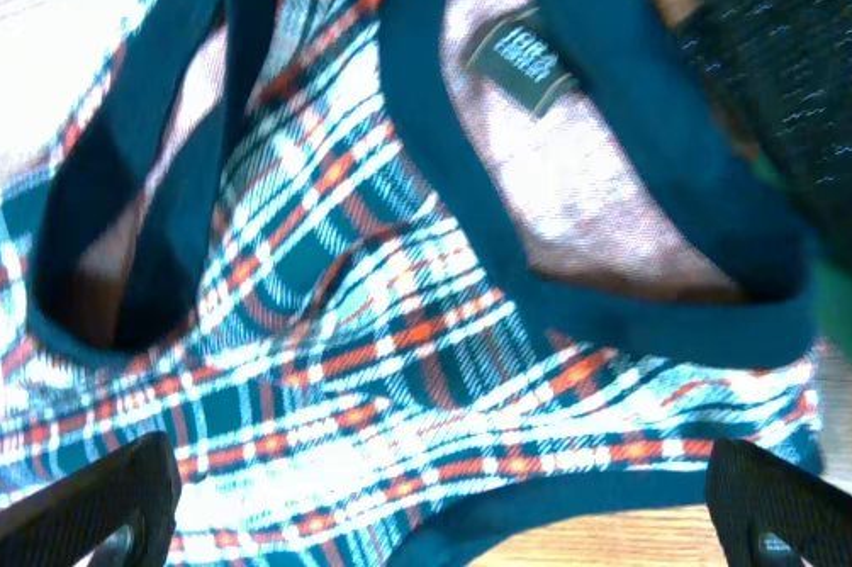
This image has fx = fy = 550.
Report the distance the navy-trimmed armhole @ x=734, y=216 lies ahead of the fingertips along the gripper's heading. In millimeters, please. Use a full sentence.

The approach depth from the fingertips to the navy-trimmed armhole @ x=734, y=216 is about 75 millimeters.

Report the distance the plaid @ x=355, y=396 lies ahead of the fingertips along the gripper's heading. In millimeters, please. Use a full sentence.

The approach depth from the fingertips to the plaid @ x=355, y=396 is about 89 millimeters.

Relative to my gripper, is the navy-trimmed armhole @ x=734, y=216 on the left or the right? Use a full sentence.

Relative to my fingers, the navy-trimmed armhole @ x=734, y=216 is on my right.

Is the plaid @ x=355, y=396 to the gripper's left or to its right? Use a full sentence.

Aligning the TCP with the plaid @ x=355, y=396 requires a shift to the left.

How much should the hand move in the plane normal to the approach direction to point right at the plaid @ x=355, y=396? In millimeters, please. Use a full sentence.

The sideways and vertical offset from the gripper's axis to the plaid @ x=355, y=396 is 36 millimeters left and 57 millimeters down.

